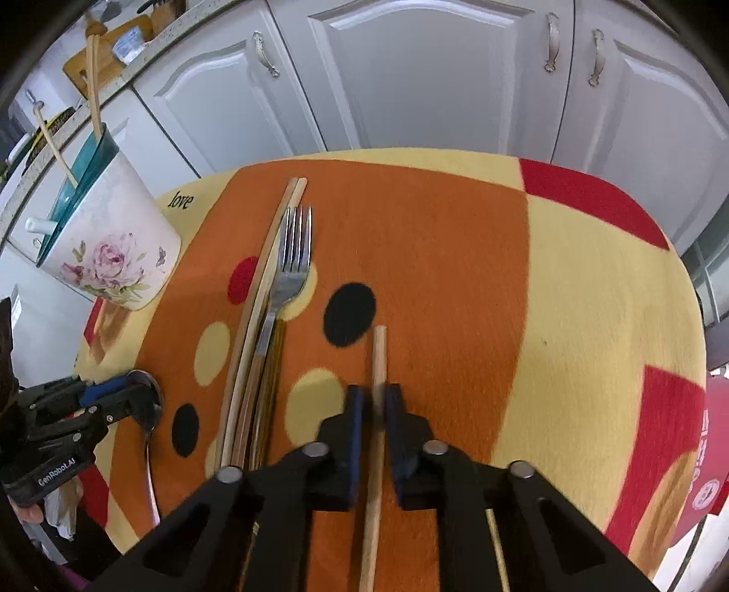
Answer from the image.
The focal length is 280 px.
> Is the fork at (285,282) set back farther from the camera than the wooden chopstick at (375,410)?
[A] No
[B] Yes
B
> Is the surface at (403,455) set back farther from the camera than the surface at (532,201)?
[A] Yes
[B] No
B
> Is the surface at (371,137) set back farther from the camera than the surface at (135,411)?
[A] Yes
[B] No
A
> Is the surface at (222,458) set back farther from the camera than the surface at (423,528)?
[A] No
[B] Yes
B
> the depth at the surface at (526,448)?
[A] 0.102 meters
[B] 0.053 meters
A
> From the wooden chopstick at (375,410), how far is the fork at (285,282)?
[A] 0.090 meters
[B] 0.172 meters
A
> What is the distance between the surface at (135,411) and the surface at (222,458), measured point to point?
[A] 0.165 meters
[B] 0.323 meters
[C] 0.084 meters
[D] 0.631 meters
C
